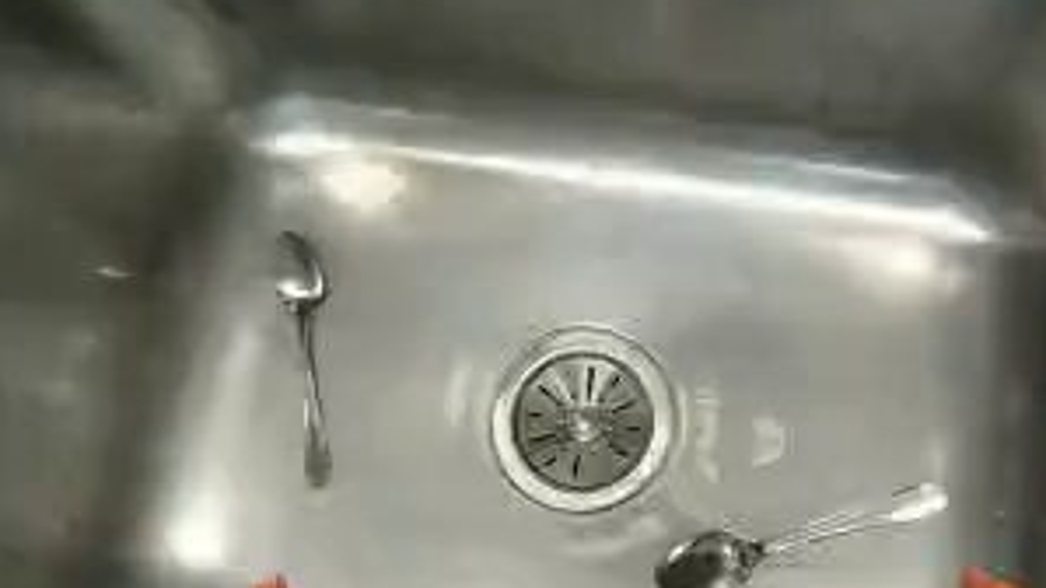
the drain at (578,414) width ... 11.0 centimeters
